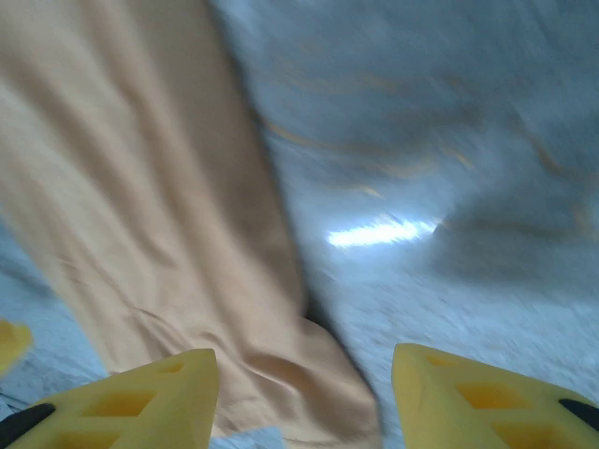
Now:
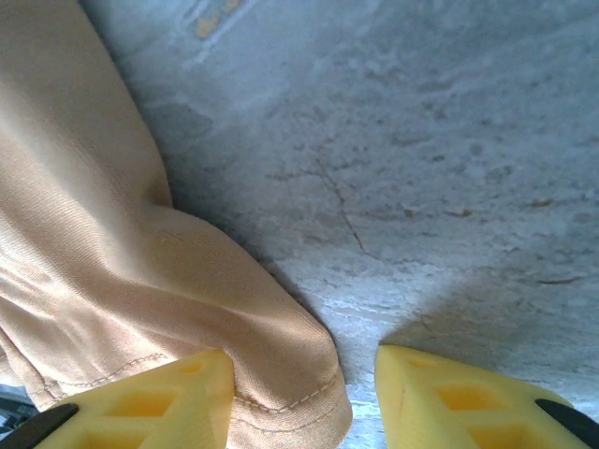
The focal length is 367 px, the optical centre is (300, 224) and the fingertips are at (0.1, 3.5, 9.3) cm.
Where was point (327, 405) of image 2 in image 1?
[365, 444]
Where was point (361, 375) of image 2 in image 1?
[395, 430]
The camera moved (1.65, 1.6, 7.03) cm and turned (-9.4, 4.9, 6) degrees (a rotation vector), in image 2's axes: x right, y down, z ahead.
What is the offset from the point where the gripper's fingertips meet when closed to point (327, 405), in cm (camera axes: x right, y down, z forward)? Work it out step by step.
Same point in image 1: (365, 444)
Lens distortion: small
Corrected for the turn = (365, 444) rotated by (9.4, -4.9, -6) degrees = (347, 361)
Disparity in y = 361 − 405 = -44 px
Pixels from centre = 361 − 224 = 137 px
Depth = (focal length × move down − pixels from centre × move ahead) / disparity = (367 × 1.6 − 137 × 7.03) / (-44) = (587.2 − 963.11) / (-44) = -375.91 / (-44) = 8.5 cm
Right of the camera = (x − centre x) × depth / focal length = (327 − 300) × 8.5 / 367 = 0.6 cm
Down from the camera = (y − centre y) × depth / focal length = (405 − 224) × 8.5 / 367 = 4.2 cm
From the fingertips = (right, down, depth) − fingertips = (0.6, 4.2, 8.5) − (0.1, 3.5, 9.3) = (0.5, 0.7, -0.8) cm
Between the fingers? yes
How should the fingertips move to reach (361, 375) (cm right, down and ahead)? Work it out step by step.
Same point in image 1: (395, 430)
Lens distortion: small
Corrected for the turn = (395, 430) rotated by (9.4, -4.9, -6) degrees = (373, 346)
Disparity in y = 346 − 375 = -29 px
Pixels from centre = 346 − 224 = 122 px
Depth = (focal length × move down − pixels from centre × move ahead) / disparity = (367 × 1.6 − 122 × 7.03) / (-29) = (587.2 − 857.66) / (-29) = -270.46 / (-29) = 9.3 cm
Right of the camera = (x − centre x) × depth / focal length = (361 − 300) × 9.3 / 367 = 1.5 cm
Down from the camera = (y − centre y) × depth / focal length = (375 − 224) × 9.3 / 367 = 3.8 cm
From the fingertips = (right, down, depth) − fingertips = (1.5, 3.8, 9.3) − (0.1, 3.5, 9.3) = (1.4, 0.3, 0.0) cm
Between the fingers? yes
